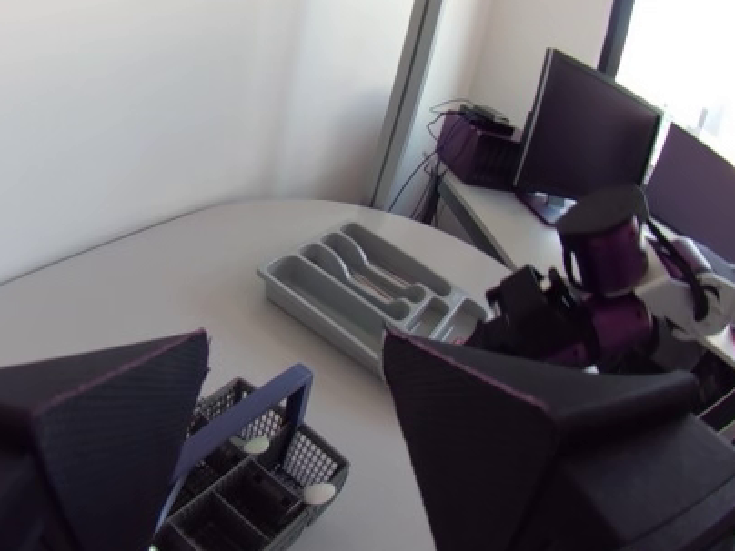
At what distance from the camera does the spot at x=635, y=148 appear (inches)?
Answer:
50.1 inches
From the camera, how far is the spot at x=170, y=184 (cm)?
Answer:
74.9 centimeters
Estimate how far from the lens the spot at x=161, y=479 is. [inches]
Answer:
2.9 inches
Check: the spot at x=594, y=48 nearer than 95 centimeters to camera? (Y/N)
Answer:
N
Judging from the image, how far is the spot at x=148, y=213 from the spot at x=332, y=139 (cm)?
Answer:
62.3 centimeters
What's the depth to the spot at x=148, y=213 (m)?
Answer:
0.738 meters
